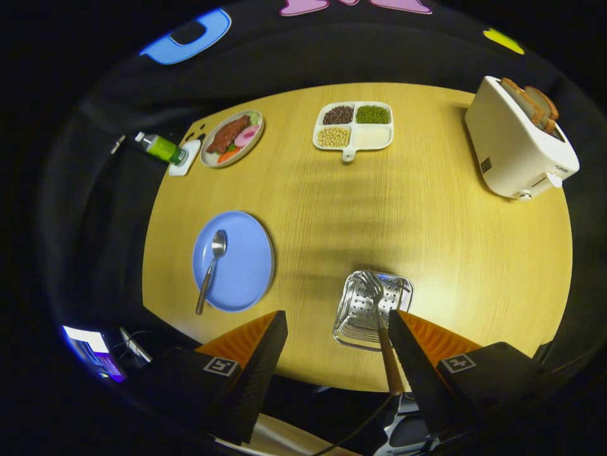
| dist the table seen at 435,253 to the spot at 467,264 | 57 mm. |
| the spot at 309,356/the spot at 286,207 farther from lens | The spot at 286,207. |
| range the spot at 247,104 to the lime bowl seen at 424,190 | No lime bowl visible. |
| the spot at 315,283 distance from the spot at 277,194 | 202 mm. |
